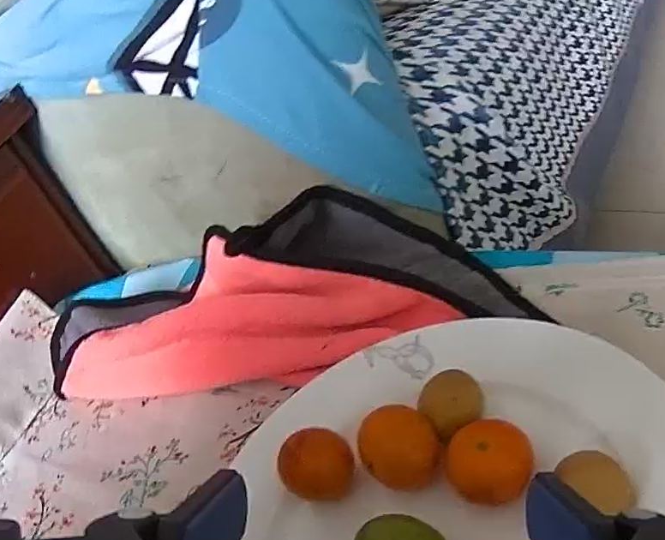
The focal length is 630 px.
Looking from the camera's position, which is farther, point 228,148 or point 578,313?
point 228,148

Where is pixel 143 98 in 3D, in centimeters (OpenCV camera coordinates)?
(-12.4, -11.3, 39.5)

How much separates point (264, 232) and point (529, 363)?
0.16 metres

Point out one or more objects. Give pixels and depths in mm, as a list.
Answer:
- coral fleece blanket [256,330]: 338 mm
- plate [608,373]: 232 mm

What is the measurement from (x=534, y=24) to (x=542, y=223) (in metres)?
0.21

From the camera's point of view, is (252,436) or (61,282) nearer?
(252,436)

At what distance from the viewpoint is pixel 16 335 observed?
45.1 centimetres

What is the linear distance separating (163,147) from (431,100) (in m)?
0.18

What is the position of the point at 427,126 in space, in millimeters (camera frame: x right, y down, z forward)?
(58, -91, 394)

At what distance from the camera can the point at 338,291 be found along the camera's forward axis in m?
0.32

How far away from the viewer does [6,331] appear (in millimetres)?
450

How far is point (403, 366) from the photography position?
282 mm

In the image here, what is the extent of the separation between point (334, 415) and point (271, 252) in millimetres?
101

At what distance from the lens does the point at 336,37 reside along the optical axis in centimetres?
32.5

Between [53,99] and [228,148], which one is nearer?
[228,148]

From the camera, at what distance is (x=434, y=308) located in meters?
0.30

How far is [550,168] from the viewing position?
0.52 meters

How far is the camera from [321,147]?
1.164 feet
